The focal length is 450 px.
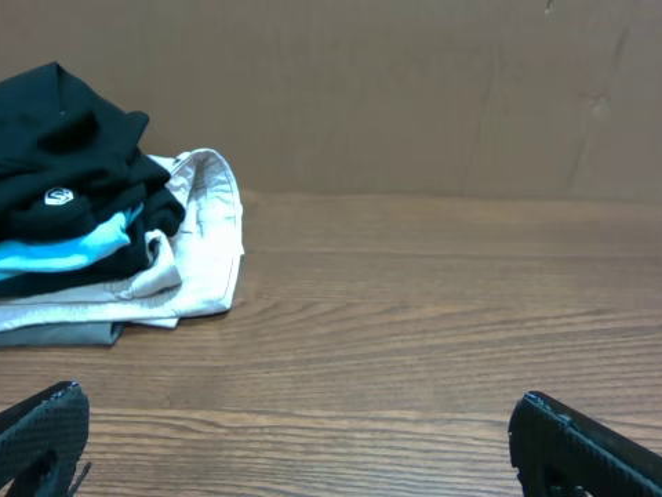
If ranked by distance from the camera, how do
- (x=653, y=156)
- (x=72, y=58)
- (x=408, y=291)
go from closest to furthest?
(x=408, y=291) < (x=72, y=58) < (x=653, y=156)

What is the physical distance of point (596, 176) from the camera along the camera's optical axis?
24.75 inches

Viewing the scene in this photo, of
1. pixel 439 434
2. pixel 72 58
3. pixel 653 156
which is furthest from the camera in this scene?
pixel 653 156

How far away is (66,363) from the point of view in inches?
12.55

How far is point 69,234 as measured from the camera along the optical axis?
0.297 m

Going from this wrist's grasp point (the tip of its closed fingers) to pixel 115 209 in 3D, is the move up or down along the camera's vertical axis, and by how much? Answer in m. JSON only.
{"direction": "up", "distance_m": 0.063}

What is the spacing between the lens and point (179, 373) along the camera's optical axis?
0.319 metres

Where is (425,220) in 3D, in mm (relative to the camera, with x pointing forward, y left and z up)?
(561, -115, 35)

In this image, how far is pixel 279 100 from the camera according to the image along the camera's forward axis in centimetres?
54.6

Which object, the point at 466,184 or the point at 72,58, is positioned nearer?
the point at 72,58

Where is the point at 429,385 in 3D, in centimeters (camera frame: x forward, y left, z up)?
(32.7, -7.1, -9.9)

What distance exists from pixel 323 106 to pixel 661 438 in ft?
1.476

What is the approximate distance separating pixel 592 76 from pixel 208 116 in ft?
1.540

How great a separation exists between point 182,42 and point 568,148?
504 mm

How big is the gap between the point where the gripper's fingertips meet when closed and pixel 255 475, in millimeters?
193

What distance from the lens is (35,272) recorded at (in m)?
0.304

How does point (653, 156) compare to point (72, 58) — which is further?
point (653, 156)

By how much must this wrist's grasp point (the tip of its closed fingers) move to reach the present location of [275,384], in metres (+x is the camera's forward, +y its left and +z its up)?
(0.222, 0.033, -0.063)

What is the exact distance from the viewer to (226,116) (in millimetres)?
552

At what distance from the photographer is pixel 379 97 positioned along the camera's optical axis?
55.2cm

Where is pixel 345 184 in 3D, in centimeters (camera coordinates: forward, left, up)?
(61.2, -1.9, 8.7)

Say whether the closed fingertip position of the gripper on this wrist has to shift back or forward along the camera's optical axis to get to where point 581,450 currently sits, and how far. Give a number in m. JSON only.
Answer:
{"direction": "back", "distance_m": 0.019}

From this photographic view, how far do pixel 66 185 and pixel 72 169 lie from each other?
0.042ft

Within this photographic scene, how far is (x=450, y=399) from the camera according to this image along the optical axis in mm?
318

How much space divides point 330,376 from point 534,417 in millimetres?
250

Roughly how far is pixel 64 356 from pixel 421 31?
0.487 metres

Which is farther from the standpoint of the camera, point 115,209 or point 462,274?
point 462,274
